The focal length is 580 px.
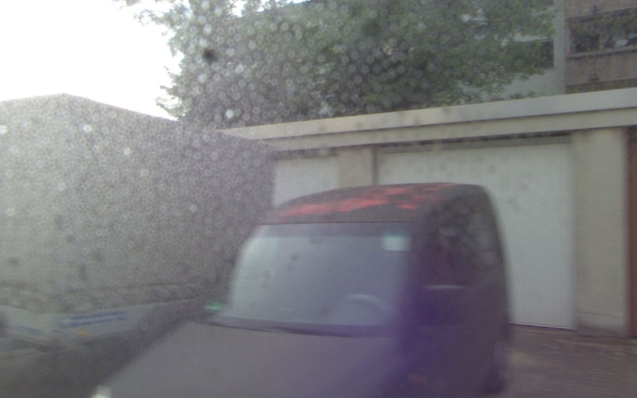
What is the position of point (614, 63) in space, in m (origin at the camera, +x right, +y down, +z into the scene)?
(11.64, -5.15, 24.08)

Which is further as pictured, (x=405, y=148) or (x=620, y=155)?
(x=405, y=148)

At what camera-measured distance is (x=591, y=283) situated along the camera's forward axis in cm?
679

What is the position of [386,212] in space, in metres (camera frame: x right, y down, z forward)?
(0.43, 0.09, 3.85)

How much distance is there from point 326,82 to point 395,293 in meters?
14.3

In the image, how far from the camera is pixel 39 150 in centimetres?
462

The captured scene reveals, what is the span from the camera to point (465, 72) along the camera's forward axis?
16187 millimetres

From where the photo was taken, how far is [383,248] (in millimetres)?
6328

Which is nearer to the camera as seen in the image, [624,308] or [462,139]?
[624,308]

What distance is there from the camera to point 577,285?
6.95m

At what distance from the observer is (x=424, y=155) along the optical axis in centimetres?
789

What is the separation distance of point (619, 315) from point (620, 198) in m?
1.25

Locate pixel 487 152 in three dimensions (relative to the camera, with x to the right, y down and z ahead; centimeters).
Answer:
(210, -55, 751)

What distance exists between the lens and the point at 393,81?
67.0ft

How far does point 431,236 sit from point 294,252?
1.37 metres

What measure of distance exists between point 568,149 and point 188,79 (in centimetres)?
1162

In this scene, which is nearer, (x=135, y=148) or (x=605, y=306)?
(x=135, y=148)

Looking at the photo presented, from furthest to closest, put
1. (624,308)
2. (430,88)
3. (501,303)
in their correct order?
(430,88)
(624,308)
(501,303)

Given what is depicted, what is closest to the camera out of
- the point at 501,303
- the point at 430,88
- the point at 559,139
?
the point at 501,303

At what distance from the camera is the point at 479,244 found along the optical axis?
4.50m

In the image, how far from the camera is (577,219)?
22.8 ft

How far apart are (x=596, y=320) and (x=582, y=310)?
17cm

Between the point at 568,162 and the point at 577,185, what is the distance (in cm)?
28
